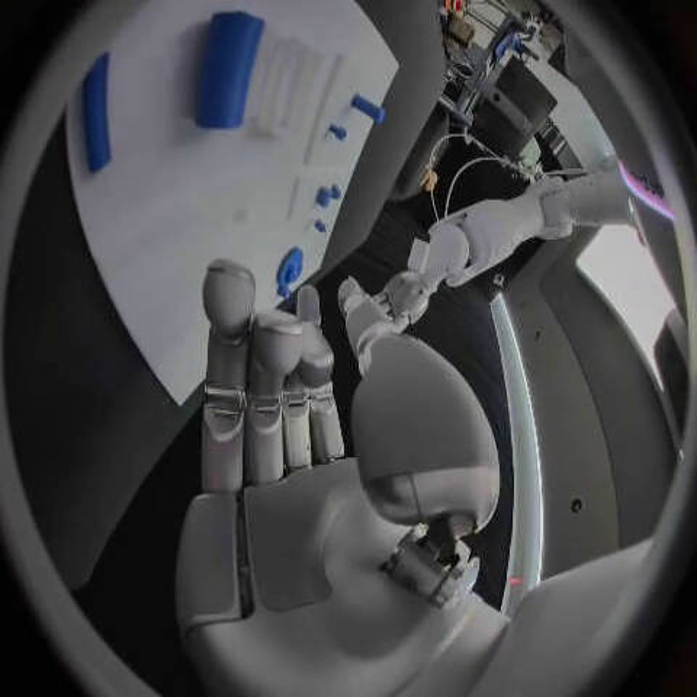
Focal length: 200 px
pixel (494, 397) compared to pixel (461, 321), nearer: Pixel (494, 397).
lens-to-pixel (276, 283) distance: 32.0 cm.
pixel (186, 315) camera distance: 16.4 cm.
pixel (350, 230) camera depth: 54.6 cm.
